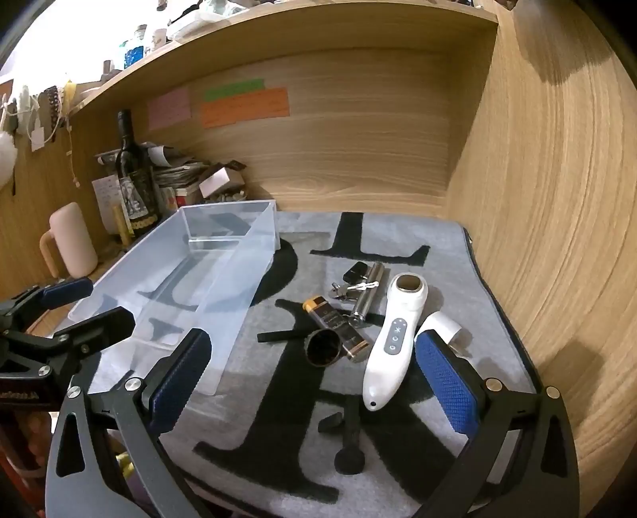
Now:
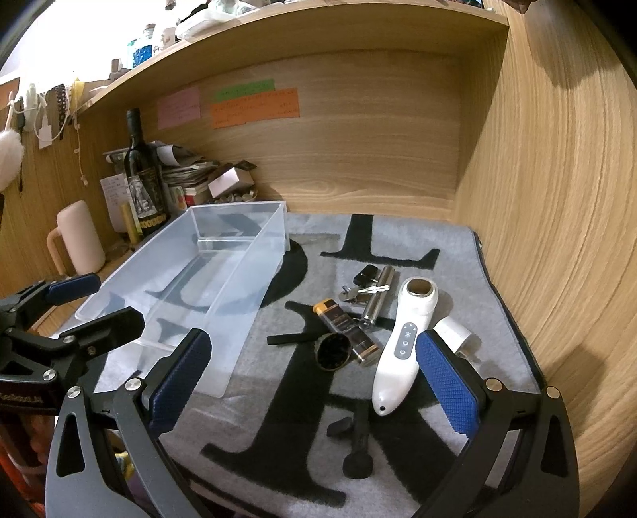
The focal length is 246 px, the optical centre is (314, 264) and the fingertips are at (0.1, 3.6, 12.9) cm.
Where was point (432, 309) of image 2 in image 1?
[422, 304]
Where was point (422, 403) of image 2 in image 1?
[413, 397]
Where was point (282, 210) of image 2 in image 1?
[271, 208]
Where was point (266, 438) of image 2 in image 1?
[258, 434]
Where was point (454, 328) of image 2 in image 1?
[444, 323]
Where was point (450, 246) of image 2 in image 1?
[440, 241]
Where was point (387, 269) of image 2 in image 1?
[377, 266]
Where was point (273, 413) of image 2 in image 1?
[264, 409]
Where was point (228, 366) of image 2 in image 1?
[220, 364]
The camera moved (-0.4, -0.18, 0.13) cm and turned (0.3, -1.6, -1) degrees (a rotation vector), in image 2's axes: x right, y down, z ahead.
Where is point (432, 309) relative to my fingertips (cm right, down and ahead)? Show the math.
Match in image 1: (422, 304)
Lens distortion: small
With the camera's turn undone = (422, 304) rotated by (-0.3, 1.6, 1) degrees = (430, 308)
Disparity in x = 430 - 432 = -2 px, too small to triangulate
Depth ≈ 19.9 cm
Right of the camera ≈ 10.6 cm
Down from the camera ≈ 4.0 cm
From the fingertips = (right, down, depth) - fingertips = (10.6, 4.0, 19.9) - (0.1, 3.6, 12.9) = (10.5, 0.4, 7.0) cm
If I closed now, would that point be between the fingertips? no
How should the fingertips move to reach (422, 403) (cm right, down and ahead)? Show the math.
Match in image 1: (413, 397)
Lens distortion: too large to triangulate
Depth ≈ 14.2 cm
Right of the camera ≈ 7.6 cm
Down from the camera ≈ 9.8 cm
From the fingertips = (right, down, depth) - fingertips = (7.6, 9.8, 14.2) - (0.1, 3.6, 12.9) = (7.5, 6.2, 1.3) cm
If I closed now, would that point be between the fingertips? no
